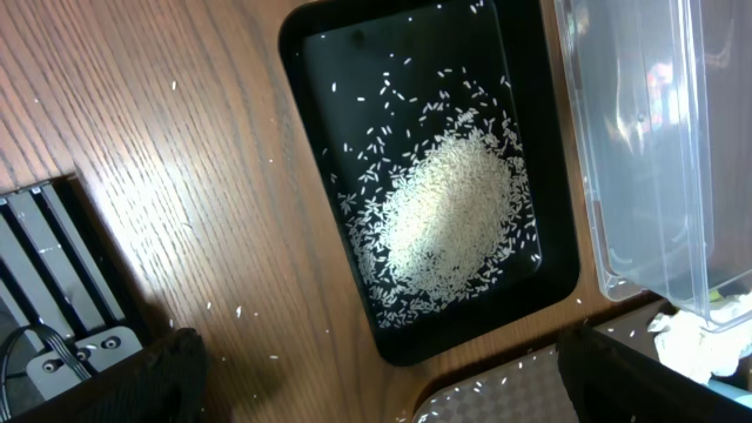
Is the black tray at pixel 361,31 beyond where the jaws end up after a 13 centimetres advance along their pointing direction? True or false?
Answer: true
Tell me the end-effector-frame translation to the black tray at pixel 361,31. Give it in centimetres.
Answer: 1.3 centimetres left, 6.9 centimetres up, 24.0 centimetres forward
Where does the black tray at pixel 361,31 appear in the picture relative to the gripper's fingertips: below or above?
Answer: above
